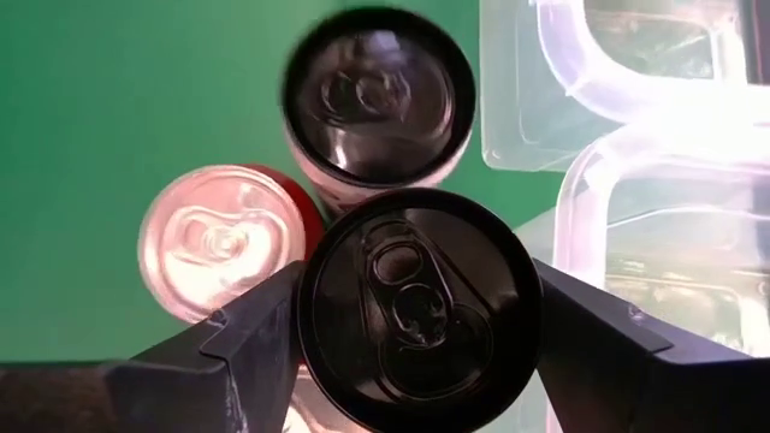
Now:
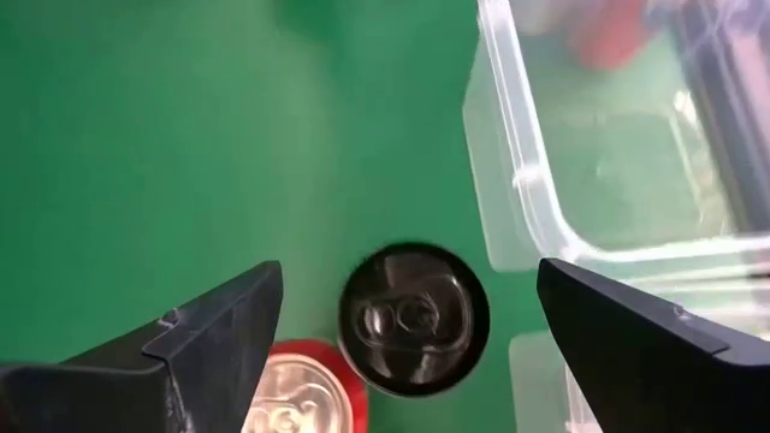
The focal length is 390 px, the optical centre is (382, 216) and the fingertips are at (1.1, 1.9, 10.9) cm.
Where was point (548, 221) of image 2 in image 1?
[567, 42]
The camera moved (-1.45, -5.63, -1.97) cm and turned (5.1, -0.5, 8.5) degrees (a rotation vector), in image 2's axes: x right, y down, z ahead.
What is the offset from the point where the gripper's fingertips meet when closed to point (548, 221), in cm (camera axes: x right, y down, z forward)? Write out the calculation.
In image 1: (567, 42)
Lens distortion: small
Without the rotation = (567, 42) rotated by (-5.1, 0.5, -8.5) degrees = (540, 57)
Shift in y = 57 - 221 = -164 px
Pixels from centre = 57 - 216 = -159 px
Depth = (focal length * move down - pixels from centre * move ahead) / shift = (390 * (-5.63) - (-159) * (-1.97)) / (-164) = (-2195.7 - 313.23) / (-164) = -2508.93 / (-164) = 15.3 cm
Right of the camera = (x - centre x) * depth / focal length = (548 - 382) * 15.3 / 390 = 6.5 cm
Down from the camera = (y - centre y) * depth / focal length = (221 - 216) * 15.3 / 390 = 0.2 cm
Offset = (right, down, depth) - fingertips = (6.5, 0.2, 15.3) - (1.1, 1.9, 10.9) = (5.4, -1.7, 4.4) cm
Between the fingers? no
